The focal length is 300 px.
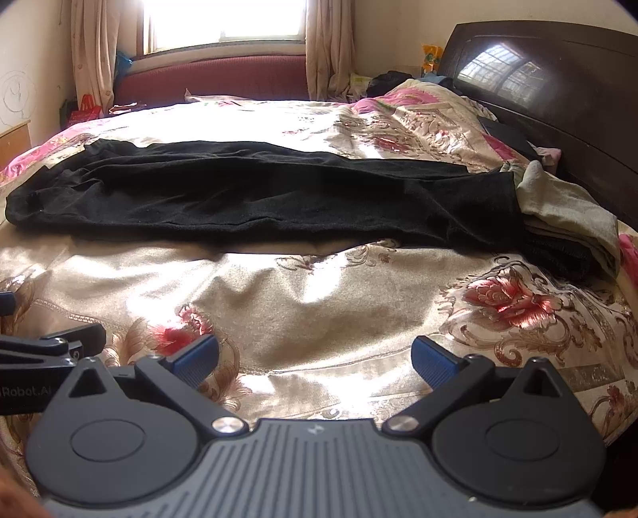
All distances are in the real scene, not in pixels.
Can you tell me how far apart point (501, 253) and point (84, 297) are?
411mm

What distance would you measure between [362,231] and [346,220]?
24 mm

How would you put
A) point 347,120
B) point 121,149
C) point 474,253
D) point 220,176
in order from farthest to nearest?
point 347,120 > point 121,149 > point 220,176 > point 474,253

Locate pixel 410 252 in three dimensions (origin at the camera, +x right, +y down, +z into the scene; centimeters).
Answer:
(9.1, -1.6, 28.3)

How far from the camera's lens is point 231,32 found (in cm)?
169.3

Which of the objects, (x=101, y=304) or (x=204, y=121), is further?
(x=204, y=121)

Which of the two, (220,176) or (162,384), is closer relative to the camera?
(162,384)

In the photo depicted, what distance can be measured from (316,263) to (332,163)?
23.4 centimetres

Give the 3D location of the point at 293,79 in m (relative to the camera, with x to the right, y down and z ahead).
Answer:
(-0.180, -1.365, 1.811)

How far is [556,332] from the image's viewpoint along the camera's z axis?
0.15 m

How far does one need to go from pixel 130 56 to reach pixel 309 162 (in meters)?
2.40

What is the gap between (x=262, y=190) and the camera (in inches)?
14.08

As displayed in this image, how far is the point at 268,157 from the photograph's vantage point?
418 mm

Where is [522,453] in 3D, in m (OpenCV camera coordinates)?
(0.040, 0.036, 0.039)

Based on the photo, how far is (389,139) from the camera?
0.68 m

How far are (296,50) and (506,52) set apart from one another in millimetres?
1590

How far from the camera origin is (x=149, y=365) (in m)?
0.08

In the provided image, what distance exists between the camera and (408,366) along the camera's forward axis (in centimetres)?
16.0

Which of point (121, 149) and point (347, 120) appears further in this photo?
point (347, 120)

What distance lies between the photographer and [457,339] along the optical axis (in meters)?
0.16

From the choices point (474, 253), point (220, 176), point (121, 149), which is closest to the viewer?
point (474, 253)

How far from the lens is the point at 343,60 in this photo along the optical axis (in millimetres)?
1739

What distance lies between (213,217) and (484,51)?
127.6 cm
